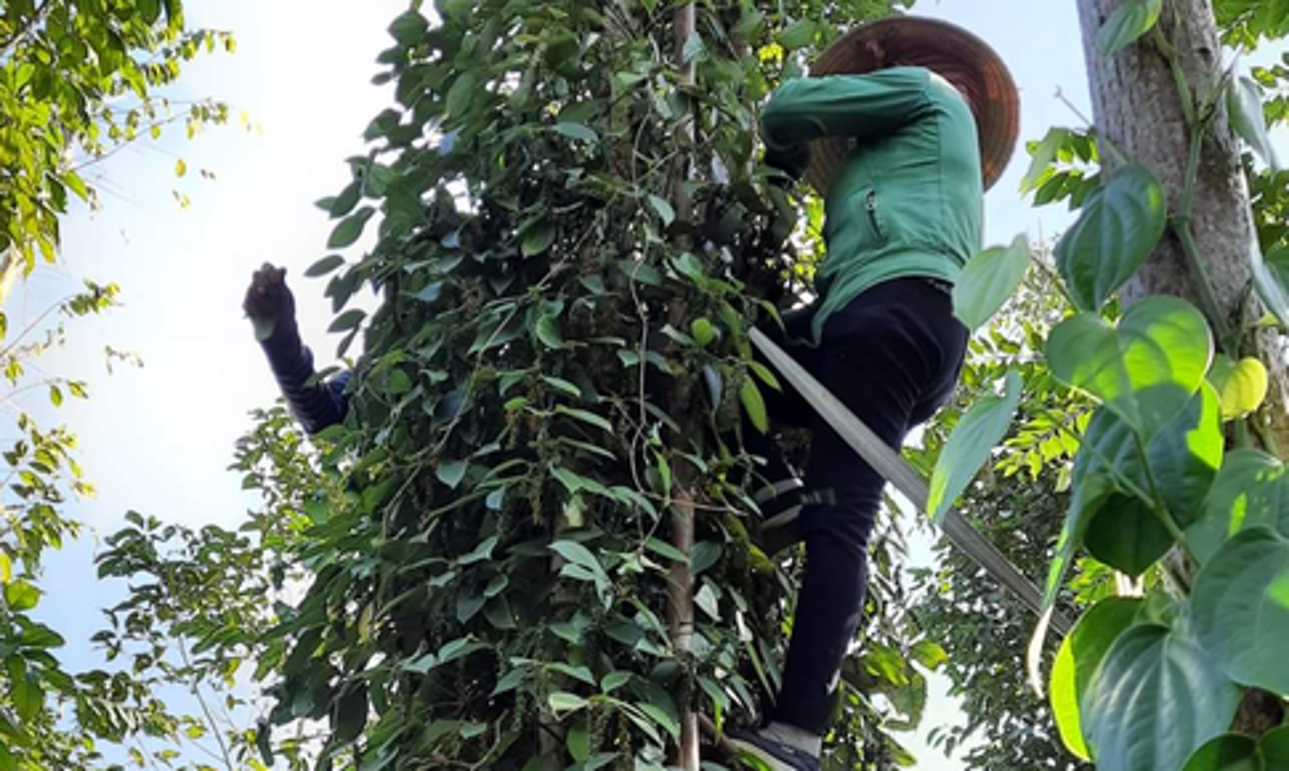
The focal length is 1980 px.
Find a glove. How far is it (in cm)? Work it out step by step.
Position in the image: (269, 304)
Opposite edges: (264, 264), (275, 338)
Size in pixels = sqrt((275 - 264)^2 + (338 - 264)^2) = 75 px
True size ≈ 15.7 cm
Distance = focal length * true size / size in pixels = 1980 * 15.7 / 75 = 414.5 cm
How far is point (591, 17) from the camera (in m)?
3.763
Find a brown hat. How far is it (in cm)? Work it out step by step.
Position in the image: (934, 57)
Opposite edges: (811, 67), (1019, 97)
Size in pixels = sqrt((1019 - 811)^2 + (97 - 67)^2) = 210 px
True size ≈ 43.2 cm
Distance = focal length * true size / size in pixels = 1980 * 43.2 / 210 = 407.3 cm
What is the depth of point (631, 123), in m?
3.733
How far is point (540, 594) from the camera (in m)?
3.309
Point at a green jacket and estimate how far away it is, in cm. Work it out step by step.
Position in the image: (886, 176)
Opposite edges: (857, 75), (915, 275)
Size in pixels = sqrt((915 - 857)^2 + (275 - 75)^2) = 208 px
True size ≈ 39.6 cm
Distance = focal length * true size / size in pixels = 1980 * 39.6 / 208 = 377.0 cm
